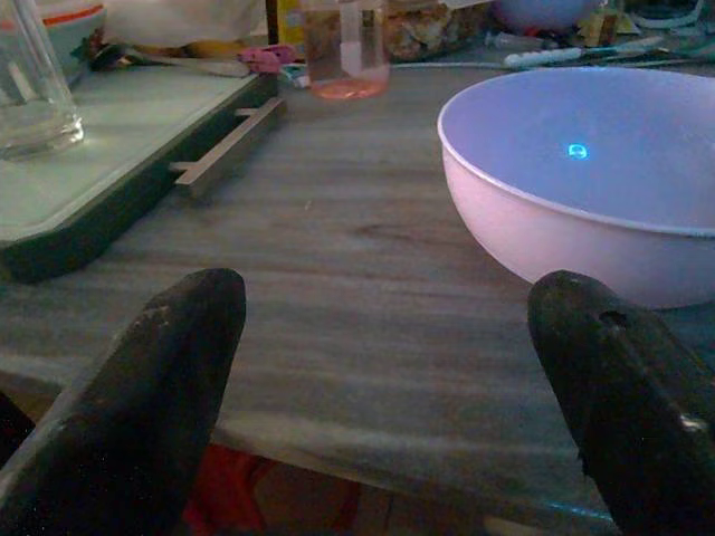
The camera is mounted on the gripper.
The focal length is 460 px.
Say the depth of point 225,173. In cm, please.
28.4cm
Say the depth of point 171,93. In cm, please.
36.1cm
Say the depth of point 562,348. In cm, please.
8.4cm
